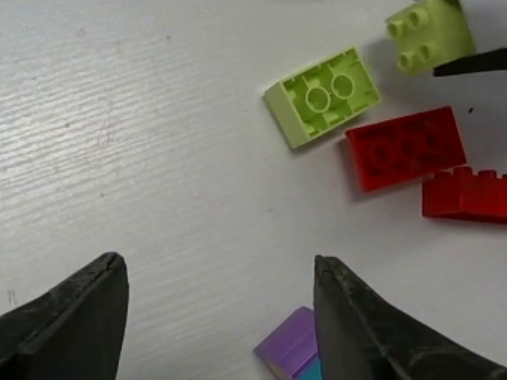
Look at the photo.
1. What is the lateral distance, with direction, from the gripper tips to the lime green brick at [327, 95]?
1.8 inches to the right
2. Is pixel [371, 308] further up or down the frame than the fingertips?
down
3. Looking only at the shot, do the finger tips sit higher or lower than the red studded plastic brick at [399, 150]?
lower
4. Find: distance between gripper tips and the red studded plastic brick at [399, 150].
6.9 inches
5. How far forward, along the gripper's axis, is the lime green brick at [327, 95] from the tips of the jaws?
5.4 inches
